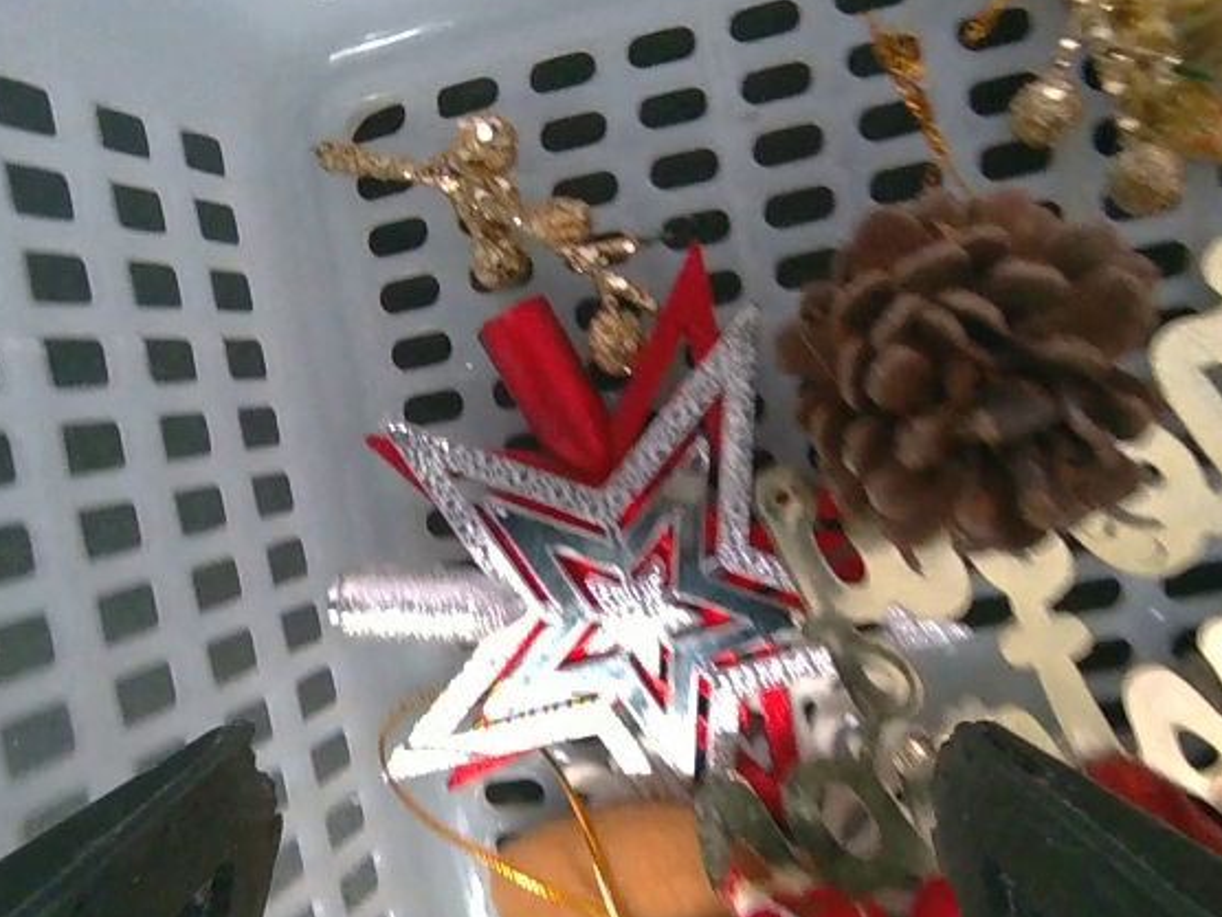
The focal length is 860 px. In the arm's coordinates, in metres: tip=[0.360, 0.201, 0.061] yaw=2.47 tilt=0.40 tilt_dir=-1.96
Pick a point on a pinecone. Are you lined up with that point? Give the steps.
Pinecone: at (974, 370)
Going straight down, the gripper lands at: (633, 667)
Error right in the picture ≈ 0.041 m
Error up in the picture ≈ 0.044 m
Picture right, in the arm's axes = (cos(yaw), sin(yaw)) = (cos(2.47), sin(2.47)) = (-0.783, 0.622)
Picture up, in the arm's axes = (-sin(yaw), cos(yaw)) = (-0.622, -0.783)
Move = error right × picture right + error up × picture up = 0.041 × (-0.783, 0.622) + 0.044 × (-0.622, -0.783) = (-0.059, -0.009) m
Goal = tip + move = (0.360, 0.201) + (-0.059, -0.009) = (0.301, 0.192) m
Length of the move = √((-0.059)² + (-0.009)²) = 0.060 m
Lined up (within 0.02 m)? 0.060 ≥ 0.02, so no
